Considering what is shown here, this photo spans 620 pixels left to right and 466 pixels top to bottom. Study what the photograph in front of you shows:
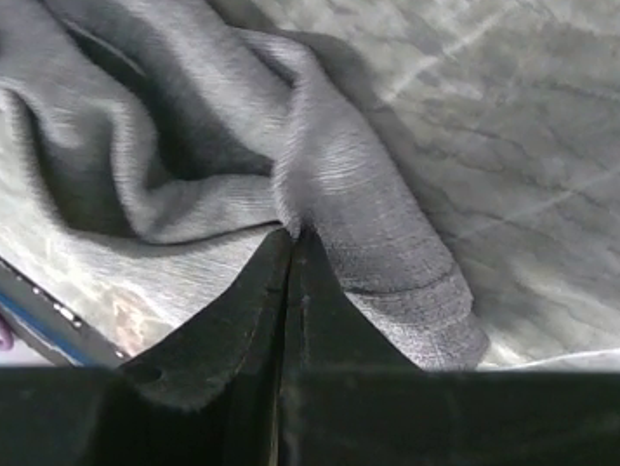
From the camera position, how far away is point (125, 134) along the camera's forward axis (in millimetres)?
149

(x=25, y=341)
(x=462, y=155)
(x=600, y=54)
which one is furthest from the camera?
(x=25, y=341)

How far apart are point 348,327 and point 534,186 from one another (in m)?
0.05

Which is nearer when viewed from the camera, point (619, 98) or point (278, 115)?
point (619, 98)

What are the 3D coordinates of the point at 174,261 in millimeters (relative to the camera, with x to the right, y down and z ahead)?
(-34, 7, 172)

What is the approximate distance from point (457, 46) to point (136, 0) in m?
0.07

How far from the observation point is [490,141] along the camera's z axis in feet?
0.41

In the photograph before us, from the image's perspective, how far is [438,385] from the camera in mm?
34

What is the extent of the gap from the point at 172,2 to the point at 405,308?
3.10 inches

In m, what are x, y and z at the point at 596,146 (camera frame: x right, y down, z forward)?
(0.048, -0.014, 0.112)

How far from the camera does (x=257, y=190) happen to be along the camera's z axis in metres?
0.15

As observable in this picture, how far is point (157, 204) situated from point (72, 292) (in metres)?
0.22

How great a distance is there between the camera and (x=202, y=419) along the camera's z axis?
45mm

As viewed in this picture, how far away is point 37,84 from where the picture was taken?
143 millimetres

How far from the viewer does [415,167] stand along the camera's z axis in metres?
0.14

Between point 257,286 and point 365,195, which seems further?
point 365,195

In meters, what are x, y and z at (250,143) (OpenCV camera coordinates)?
(-0.013, -0.019, 0.145)

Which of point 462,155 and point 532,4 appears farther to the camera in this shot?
point 462,155

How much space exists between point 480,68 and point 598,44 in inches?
0.81

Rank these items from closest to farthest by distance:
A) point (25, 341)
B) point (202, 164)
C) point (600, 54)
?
point (600, 54)
point (202, 164)
point (25, 341)

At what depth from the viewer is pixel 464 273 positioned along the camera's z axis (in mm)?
157

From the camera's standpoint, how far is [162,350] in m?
0.09
